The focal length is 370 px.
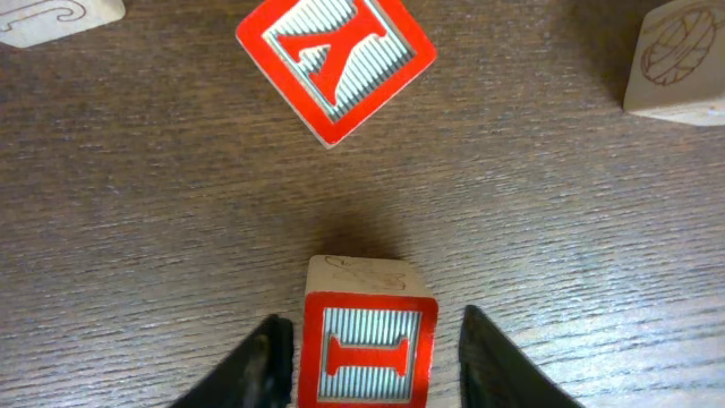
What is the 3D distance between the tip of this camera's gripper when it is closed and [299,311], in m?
0.025

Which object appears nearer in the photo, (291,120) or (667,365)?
(291,120)

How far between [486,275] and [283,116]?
0.259ft

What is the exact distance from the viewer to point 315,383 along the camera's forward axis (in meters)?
0.080

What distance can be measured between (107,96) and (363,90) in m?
0.074

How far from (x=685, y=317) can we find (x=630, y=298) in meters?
0.022

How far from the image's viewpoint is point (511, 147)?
0.367 feet

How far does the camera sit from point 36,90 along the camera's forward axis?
9.8 centimetres

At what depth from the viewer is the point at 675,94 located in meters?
0.095

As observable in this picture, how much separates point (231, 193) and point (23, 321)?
0.071 meters

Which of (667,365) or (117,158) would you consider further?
(667,365)

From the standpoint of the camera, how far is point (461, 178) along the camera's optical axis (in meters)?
0.111

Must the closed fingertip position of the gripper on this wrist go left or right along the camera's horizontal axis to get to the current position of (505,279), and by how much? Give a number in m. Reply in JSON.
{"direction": "right", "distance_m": 0.047}

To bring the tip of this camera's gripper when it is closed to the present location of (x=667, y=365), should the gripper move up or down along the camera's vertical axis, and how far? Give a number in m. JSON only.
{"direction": "down", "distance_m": 0.022}

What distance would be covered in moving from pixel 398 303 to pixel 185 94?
0.263 ft

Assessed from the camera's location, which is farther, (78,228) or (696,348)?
(696,348)

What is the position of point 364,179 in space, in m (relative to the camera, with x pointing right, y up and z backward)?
(0.000, 0.007, -0.109)

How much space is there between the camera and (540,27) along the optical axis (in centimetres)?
10.8

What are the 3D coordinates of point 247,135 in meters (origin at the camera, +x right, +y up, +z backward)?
(-0.033, 0.020, -0.104)

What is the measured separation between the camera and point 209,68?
0.332 feet

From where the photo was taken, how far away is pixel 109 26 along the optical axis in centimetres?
9.8

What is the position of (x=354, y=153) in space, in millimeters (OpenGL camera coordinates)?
(-3, 15, -108)

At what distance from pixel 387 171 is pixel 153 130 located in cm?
6.7

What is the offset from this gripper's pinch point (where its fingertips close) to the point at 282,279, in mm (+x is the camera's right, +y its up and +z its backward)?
(-23, 11, -15)

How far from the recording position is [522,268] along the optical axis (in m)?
0.117
